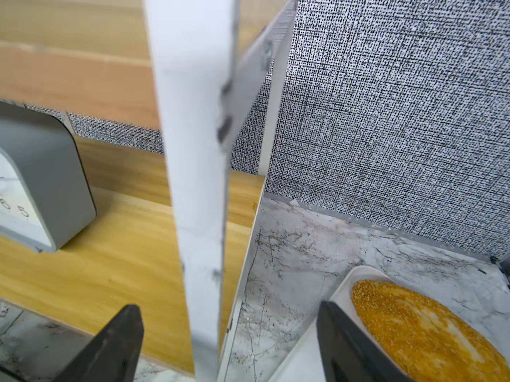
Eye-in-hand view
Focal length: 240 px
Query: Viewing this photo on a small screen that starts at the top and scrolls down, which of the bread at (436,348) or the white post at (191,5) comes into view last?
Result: the bread
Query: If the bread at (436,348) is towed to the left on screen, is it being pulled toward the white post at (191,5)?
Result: yes
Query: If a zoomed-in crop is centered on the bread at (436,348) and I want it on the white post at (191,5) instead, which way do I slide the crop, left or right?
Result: left
